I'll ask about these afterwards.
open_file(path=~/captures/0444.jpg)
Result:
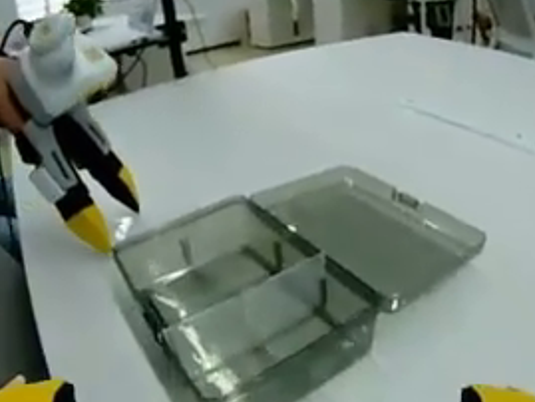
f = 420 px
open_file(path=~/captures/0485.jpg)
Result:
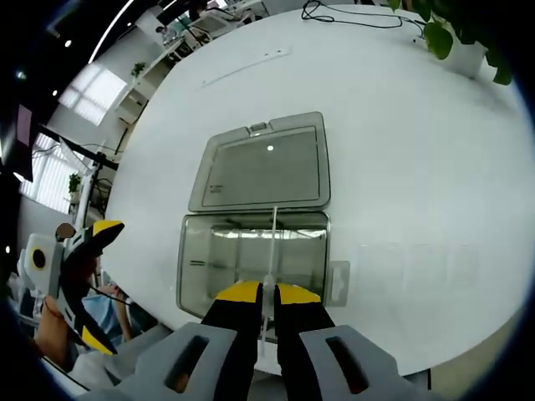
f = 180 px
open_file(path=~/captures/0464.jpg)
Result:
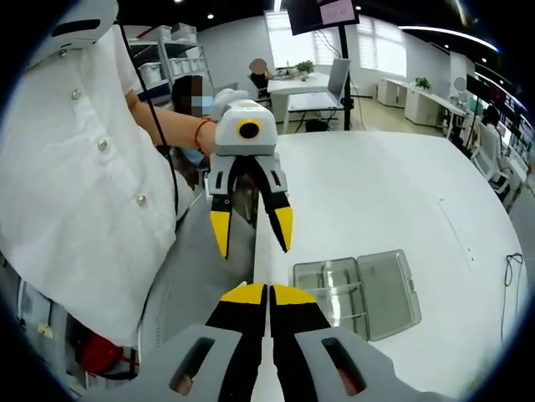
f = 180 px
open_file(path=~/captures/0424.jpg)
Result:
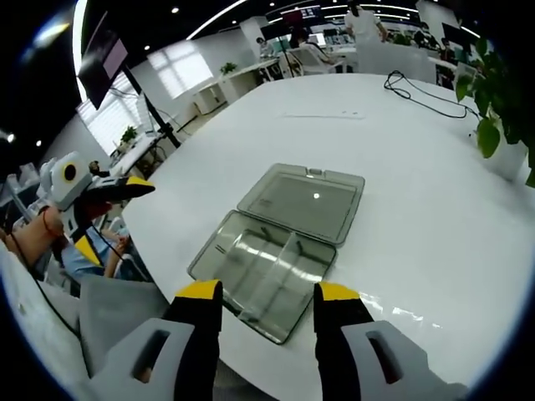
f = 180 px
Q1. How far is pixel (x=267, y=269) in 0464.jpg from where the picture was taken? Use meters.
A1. Somewhere near 0.341m.

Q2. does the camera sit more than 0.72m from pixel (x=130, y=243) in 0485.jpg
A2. no

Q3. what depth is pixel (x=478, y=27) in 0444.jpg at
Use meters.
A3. Approximately 3.321m.

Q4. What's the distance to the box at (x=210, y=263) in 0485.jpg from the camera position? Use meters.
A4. Maybe 0.213m.

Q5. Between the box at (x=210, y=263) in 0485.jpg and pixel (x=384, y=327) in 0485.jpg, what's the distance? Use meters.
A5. It comes to 0.218m.

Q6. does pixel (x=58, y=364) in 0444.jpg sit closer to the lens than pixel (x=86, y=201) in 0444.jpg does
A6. yes

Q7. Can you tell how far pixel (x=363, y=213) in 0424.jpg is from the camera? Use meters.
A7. Depth: 0.226m.

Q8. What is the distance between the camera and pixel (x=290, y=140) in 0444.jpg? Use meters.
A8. 0.550m.

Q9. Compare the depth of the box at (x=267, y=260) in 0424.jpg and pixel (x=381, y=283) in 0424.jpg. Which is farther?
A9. The box at (x=267, y=260) in 0424.jpg is the more distant one.

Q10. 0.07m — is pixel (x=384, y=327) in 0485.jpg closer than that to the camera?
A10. no

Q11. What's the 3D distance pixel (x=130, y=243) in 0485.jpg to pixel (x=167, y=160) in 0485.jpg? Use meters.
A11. About 0.224m, straight-line.

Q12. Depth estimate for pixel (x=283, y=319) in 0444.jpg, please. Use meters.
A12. The depth is 0.269m.

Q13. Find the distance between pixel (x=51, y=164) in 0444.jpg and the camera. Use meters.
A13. Approximately 0.308m.

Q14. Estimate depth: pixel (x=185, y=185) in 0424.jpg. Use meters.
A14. The camera is 0.456m from pixel (x=185, y=185) in 0424.jpg.

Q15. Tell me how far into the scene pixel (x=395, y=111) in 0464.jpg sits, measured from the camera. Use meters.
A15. I'd say 2.956m.

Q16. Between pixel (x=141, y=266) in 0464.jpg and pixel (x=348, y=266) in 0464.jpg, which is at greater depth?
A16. Pixel (x=348, y=266) in 0464.jpg sits farther back.

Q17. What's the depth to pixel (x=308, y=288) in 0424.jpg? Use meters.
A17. About 0.190m.

